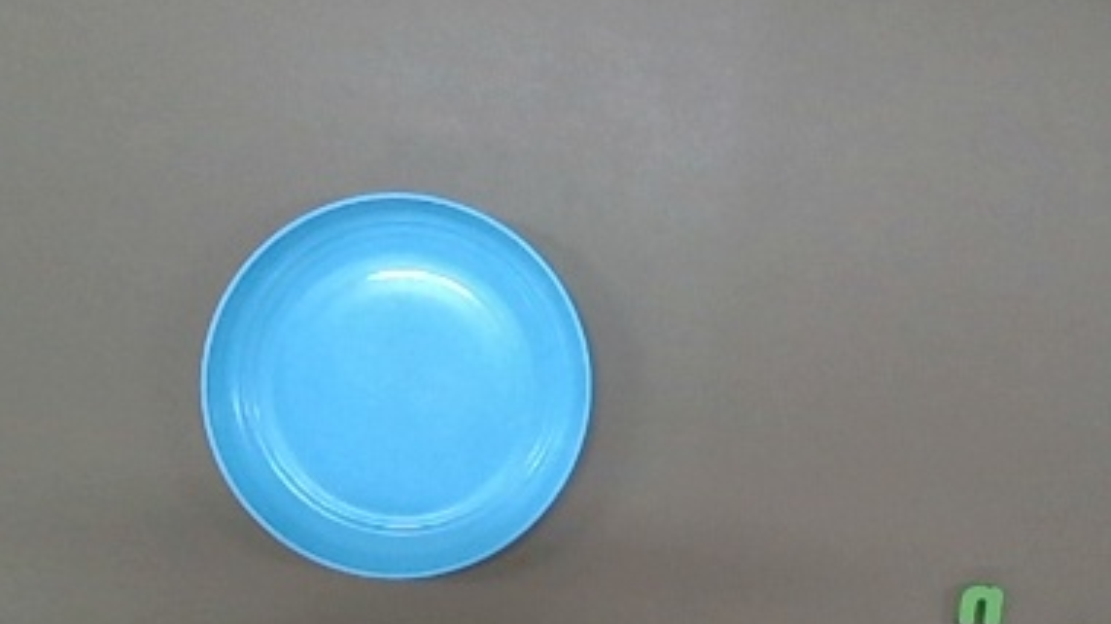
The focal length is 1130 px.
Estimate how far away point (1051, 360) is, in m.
0.62
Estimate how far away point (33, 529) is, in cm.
59.4
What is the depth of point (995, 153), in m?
0.61
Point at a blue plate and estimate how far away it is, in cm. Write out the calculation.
Pixel: (395, 386)
Opposite edges: (199, 386), (593, 386)
Size in the image = 593 − 199 = 394 px
Real size ≈ 20.1 cm
Depth = focal length × real size ÷ size in the image = 1130 × 20.1 ÷ 394 = 57.6 cm
